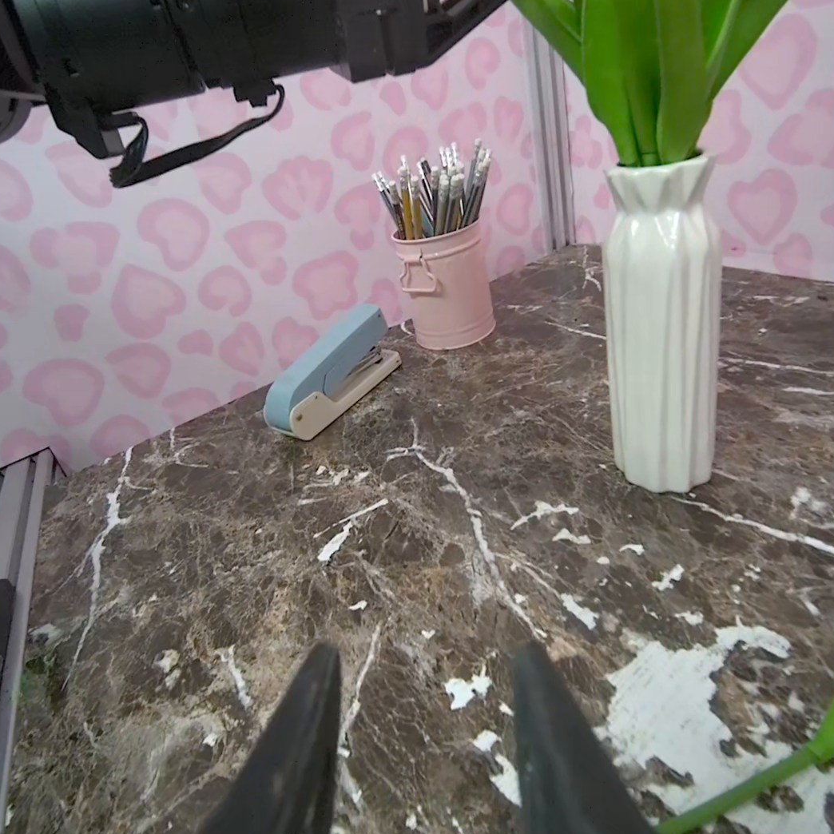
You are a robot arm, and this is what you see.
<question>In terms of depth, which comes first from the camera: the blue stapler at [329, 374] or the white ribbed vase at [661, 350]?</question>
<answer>white ribbed vase</answer>
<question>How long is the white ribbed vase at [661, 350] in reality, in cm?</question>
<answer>17.8</answer>
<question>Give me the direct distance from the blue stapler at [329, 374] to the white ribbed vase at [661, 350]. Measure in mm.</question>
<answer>291</answer>
